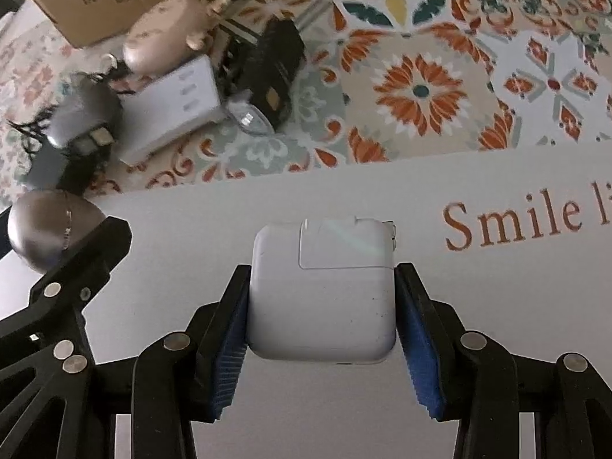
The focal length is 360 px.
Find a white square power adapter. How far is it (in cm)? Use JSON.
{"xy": [321, 292], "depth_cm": 9.7}
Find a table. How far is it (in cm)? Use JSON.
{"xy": [319, 451], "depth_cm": 13.4}
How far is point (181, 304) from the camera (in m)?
0.173
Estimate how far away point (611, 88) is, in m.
0.180
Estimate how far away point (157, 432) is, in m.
0.046
